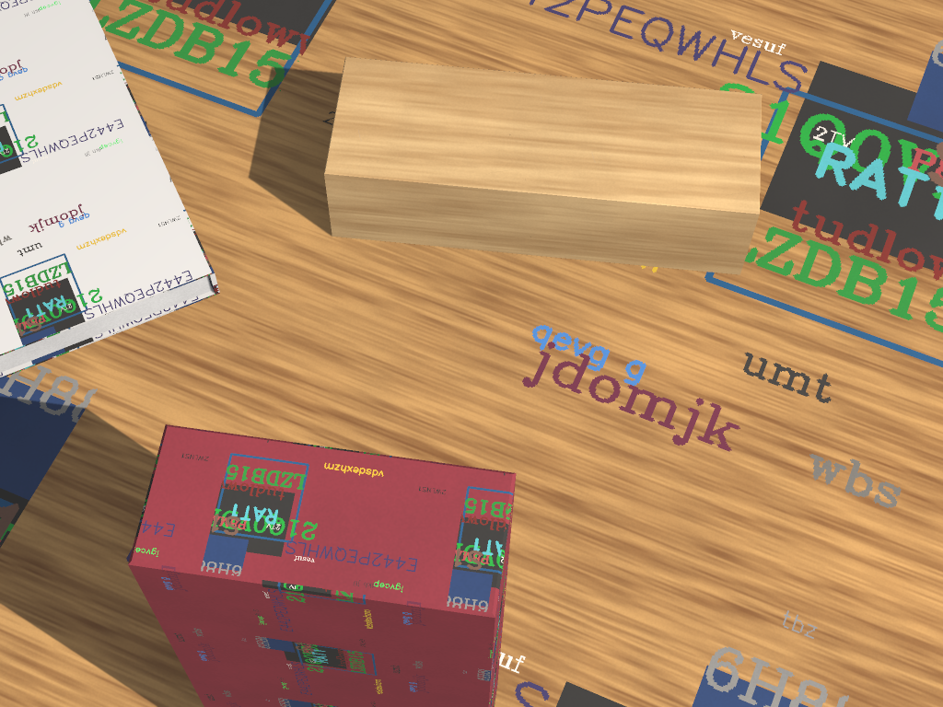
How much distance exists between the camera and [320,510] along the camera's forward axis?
0.370 m

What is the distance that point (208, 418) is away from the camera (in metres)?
0.589

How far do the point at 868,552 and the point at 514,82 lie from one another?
0.745ft

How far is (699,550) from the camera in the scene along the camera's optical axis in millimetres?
565

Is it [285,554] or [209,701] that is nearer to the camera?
[285,554]

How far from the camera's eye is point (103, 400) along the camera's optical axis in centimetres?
59.2

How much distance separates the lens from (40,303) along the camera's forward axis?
59.3cm

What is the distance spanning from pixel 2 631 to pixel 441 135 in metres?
0.246

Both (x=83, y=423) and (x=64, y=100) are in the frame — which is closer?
(x=83, y=423)

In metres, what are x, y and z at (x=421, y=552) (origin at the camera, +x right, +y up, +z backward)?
(-0.012, -0.047, -0.365)

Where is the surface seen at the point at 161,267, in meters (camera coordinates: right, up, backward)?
(-0.121, 0.034, -0.601)

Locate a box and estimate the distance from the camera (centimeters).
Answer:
(325, 573), 36.2 centimeters

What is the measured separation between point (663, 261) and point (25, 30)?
28.9cm

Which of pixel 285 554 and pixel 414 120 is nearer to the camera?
pixel 285 554

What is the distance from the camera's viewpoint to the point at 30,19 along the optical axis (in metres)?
0.659

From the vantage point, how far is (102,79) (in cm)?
64.4

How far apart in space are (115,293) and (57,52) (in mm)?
124

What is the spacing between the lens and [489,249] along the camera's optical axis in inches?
24.55
